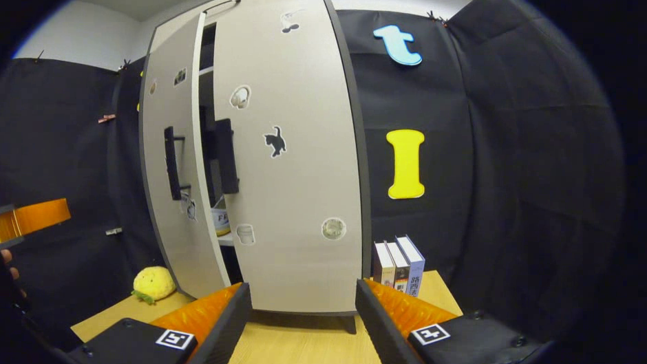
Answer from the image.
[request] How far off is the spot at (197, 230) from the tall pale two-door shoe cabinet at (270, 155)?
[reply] 19.6 centimetres
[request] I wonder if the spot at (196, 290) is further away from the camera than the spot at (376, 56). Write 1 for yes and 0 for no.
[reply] 0
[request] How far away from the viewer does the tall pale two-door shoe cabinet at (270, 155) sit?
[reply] 36.3 centimetres
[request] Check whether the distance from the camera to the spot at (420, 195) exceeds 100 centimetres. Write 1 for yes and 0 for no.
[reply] 0
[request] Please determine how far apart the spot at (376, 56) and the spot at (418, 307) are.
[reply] 98.6 centimetres
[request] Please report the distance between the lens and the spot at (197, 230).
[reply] 31.6 centimetres
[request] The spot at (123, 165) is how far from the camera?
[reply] 75.3 centimetres
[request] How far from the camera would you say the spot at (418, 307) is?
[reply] 9.1 centimetres
